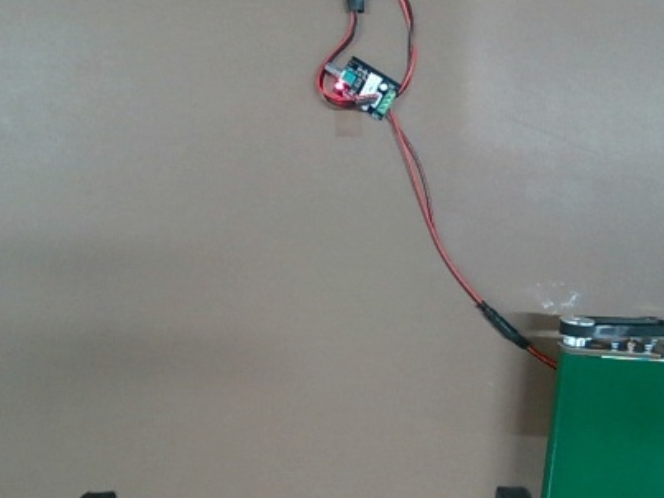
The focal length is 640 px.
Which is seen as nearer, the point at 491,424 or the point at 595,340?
the point at 595,340

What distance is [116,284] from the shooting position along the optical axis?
1.894 feet

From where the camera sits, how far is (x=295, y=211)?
570 mm

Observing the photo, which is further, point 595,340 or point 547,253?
point 547,253

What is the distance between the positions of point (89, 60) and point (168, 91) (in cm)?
7.2

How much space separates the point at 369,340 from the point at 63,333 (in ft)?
0.912

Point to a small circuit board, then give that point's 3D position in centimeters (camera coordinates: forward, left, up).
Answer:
(361, 88), at (54.6, -2.5, 13.7)

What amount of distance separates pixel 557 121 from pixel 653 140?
0.089m

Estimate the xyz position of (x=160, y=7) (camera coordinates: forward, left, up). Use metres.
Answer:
(0.549, 0.145, 0.205)

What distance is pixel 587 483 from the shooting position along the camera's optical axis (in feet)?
1.725

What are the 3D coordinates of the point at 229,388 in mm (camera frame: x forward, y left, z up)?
(588, 94, -128)

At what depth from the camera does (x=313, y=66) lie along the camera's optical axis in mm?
554

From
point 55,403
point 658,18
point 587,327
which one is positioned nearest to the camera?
point 587,327

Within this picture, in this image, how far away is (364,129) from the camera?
0.561m

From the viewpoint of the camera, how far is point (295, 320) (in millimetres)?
581

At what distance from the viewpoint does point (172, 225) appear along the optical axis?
0.571 m

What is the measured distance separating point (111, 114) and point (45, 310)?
0.609 feet

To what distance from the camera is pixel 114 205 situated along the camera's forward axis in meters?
0.569
